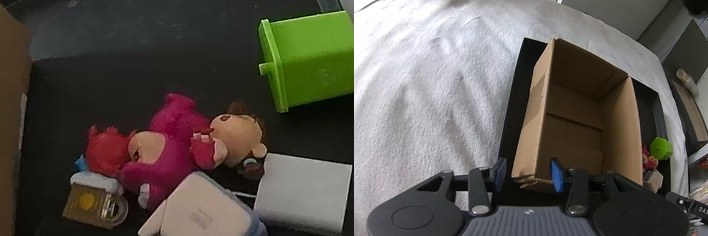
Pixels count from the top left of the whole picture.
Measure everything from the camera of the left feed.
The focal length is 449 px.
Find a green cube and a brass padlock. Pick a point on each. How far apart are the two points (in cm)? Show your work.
Green cube: at (313, 62), depth ≈ 22.5 cm
Brass padlock: at (93, 206), depth ≈ 24.4 cm
Offset in the image plane ≈ 14.2 cm
Depth offset = 24.4 - 22.5 = 1.9 cm
Total distance = √(offset in the image plane² + depth offset²) = √(14.2² + 1.9²) = 14.3 cm
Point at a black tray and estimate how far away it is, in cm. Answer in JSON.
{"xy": [190, 4], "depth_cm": 31.8}
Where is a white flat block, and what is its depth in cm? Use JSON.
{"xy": [304, 194], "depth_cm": 22.5}
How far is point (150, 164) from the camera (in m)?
0.233
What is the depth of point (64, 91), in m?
0.309
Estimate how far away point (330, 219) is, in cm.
21.7
